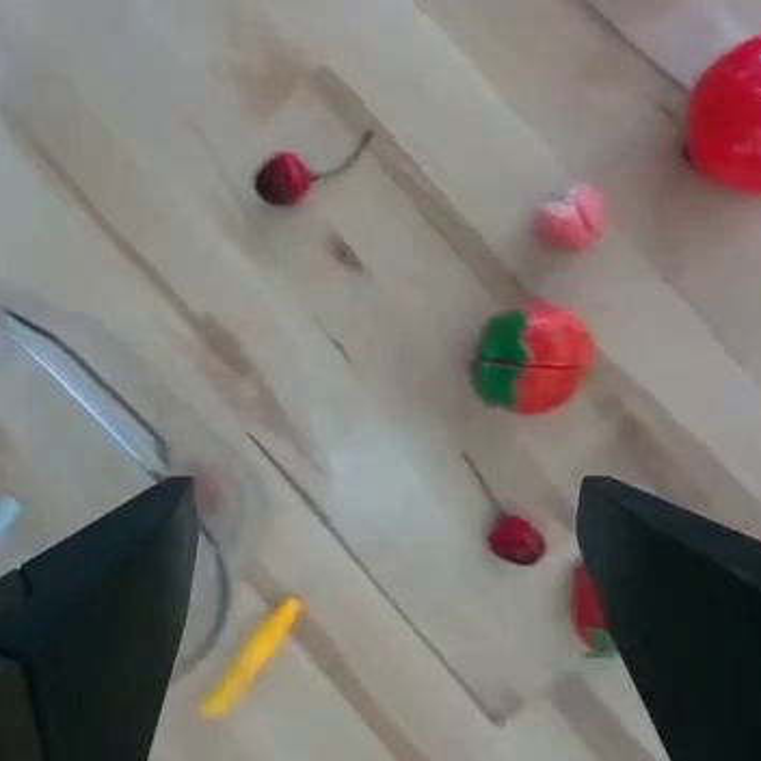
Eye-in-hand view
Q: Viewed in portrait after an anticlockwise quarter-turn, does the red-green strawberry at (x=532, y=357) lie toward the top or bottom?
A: Top.
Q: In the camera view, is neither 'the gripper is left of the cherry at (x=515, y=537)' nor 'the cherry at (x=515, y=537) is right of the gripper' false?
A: Yes.
